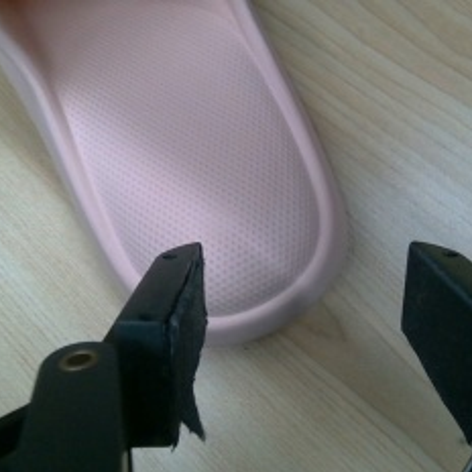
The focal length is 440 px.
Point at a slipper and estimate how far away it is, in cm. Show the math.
Position in the image: (149, 82)
Endpoints: (72, 190), (279, 69)
Size in pixels = √((279 - 72)² + (190 - 69)²) = 240 px
Physical size ≈ 8.3 cm
Distance = focal length · physical size / size in pixels = 440 · 8.3 / 240 = 15.2 cm
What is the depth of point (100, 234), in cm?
14.9
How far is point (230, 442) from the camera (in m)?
0.16
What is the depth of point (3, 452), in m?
0.06
